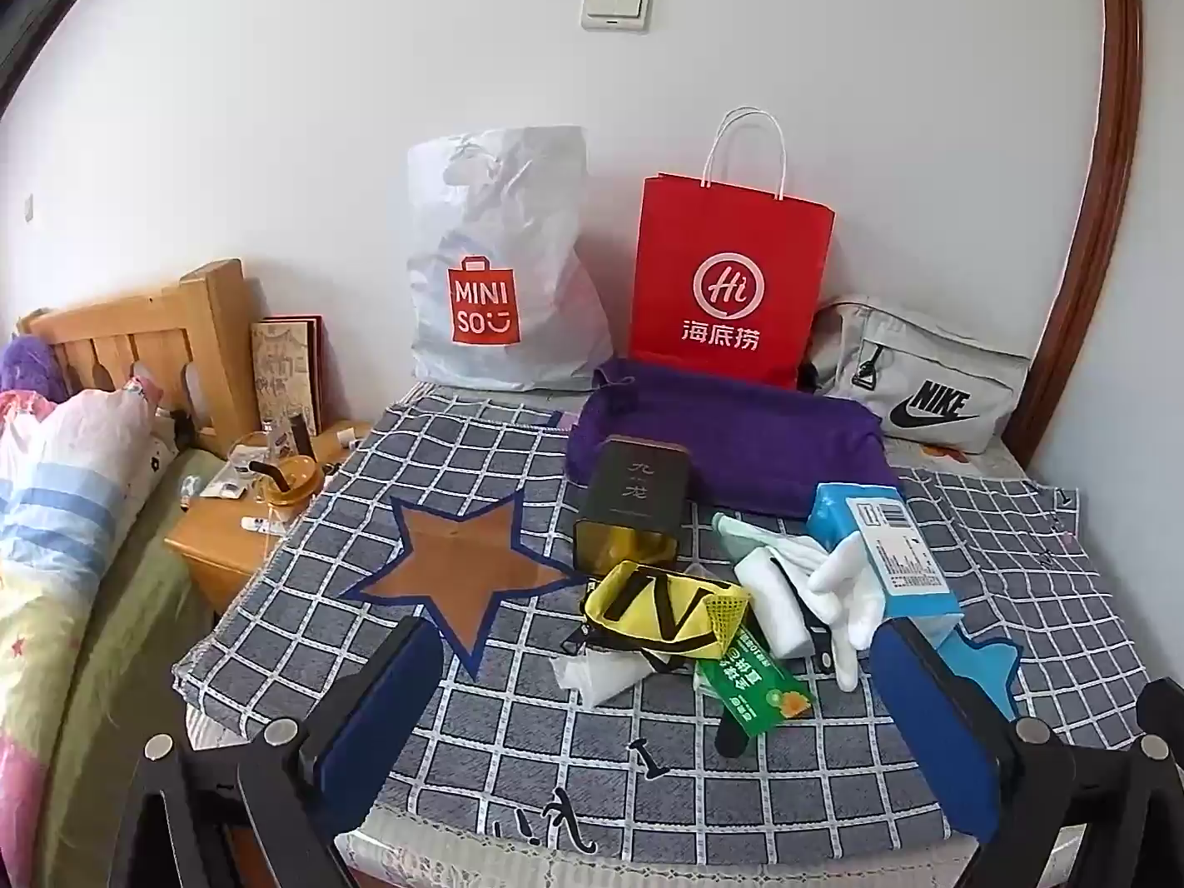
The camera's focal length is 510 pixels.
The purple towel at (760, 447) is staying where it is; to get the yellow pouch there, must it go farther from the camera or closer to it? Farther.
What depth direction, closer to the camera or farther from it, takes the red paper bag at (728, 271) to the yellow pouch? Closer.
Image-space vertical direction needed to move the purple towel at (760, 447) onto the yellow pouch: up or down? Down.
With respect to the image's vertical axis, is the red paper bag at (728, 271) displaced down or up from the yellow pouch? Up.
